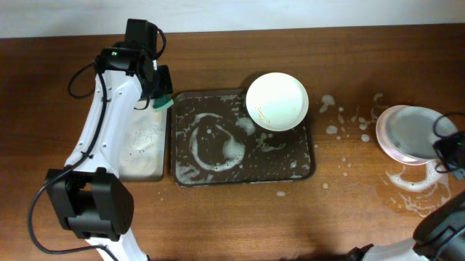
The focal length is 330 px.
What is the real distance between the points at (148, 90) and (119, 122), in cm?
19.8
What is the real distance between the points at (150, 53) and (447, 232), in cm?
57.3
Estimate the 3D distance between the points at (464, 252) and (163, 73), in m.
0.626
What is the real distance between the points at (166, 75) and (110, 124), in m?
0.275
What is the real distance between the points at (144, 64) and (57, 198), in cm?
25.3
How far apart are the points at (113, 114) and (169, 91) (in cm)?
24.9
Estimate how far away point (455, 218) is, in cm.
45.2
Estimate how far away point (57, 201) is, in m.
0.460
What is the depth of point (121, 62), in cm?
55.0
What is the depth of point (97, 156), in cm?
46.6
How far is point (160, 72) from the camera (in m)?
0.741
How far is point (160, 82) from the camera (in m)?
0.740
